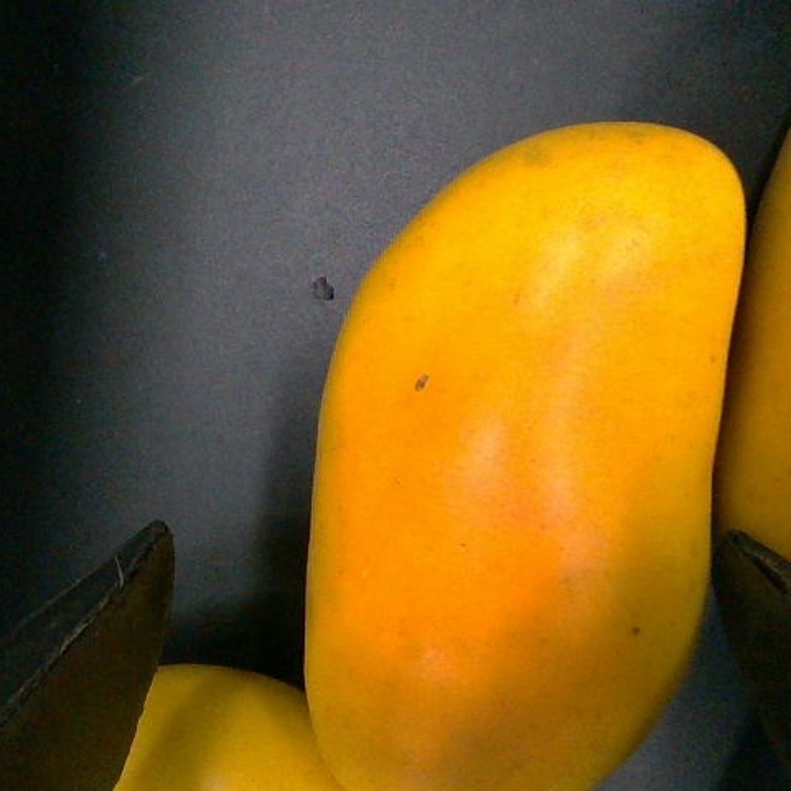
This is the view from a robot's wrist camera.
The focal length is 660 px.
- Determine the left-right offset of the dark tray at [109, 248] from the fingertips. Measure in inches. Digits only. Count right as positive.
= -2.6
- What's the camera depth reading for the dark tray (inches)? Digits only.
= 5.4
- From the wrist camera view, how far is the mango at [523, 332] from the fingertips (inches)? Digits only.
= 1.5
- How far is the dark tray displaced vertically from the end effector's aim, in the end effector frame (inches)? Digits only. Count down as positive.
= -1.1
